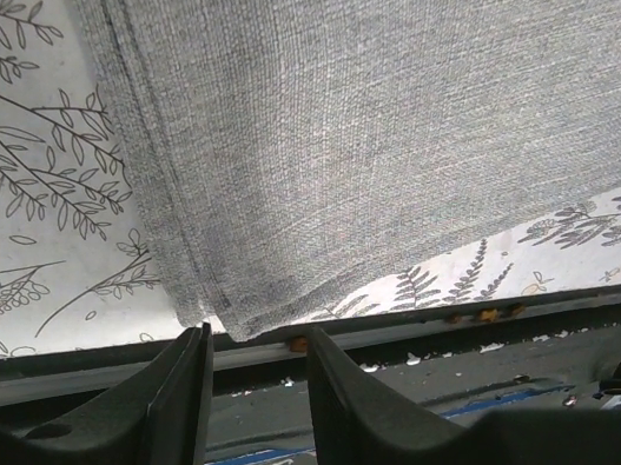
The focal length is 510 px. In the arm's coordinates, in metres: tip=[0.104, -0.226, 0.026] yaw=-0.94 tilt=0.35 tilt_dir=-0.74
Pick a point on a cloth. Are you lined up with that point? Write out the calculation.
Cloth: pixel (365, 119)
Where the gripper would land: (237, 289)
Offset right in the image ≈ 0.036 m
Offset up in the image ≈ 0.053 m
Image right, in the arm's axes = (cos(yaw), sin(yaw)) = (cos(-0.94), sin(-0.94)) = (0.590, -0.808)
Image up, in the arm's axes = (-sin(yaw), cos(yaw)) = (0.808, 0.590)
Move = offset right × image right + offset up × image up = 0.036 × (0.590, -0.808) + 0.053 × (0.808, 0.590) = (0.064, 0.002) m
New position = tip + move = (0.104, -0.226) + (0.064, 0.002) = (0.168, -0.224) m
Distance to move = √(0.064² + 0.002²) = 0.064 m
Lined up (within 0.02 m)? 0.064 ≥ 0.02, so no
